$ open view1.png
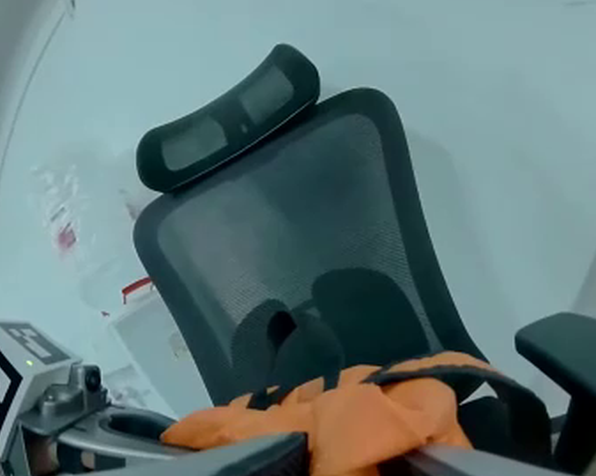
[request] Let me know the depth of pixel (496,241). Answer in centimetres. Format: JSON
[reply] {"result_cm": 48.2}
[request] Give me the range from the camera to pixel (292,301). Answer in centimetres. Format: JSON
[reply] {"result_cm": 43.6}
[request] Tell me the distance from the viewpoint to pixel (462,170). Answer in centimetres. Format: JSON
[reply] {"result_cm": 49.2}
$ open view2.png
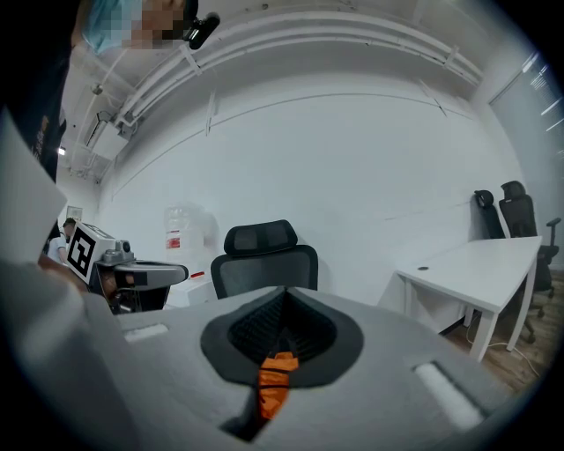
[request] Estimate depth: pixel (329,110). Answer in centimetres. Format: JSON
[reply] {"result_cm": 86.5}
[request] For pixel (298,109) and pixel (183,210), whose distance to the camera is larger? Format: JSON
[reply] {"result": "pixel (298,109)"}
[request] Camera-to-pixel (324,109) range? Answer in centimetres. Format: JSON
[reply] {"result_cm": 87.1}
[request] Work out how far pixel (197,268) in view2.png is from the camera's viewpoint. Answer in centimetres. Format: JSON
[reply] {"result_cm": 72.1}
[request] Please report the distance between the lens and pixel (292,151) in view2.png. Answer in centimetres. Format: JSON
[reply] {"result_cm": 86.9}
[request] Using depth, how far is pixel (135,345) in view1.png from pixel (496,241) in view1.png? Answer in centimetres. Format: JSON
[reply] {"result_cm": 83.8}
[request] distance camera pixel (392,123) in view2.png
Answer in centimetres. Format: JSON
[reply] {"result_cm": 77.7}
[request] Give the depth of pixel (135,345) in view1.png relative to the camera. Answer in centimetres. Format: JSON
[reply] {"result_cm": 54.8}
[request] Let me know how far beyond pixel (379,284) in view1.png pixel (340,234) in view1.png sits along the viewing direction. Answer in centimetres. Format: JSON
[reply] {"result_cm": 6.7}
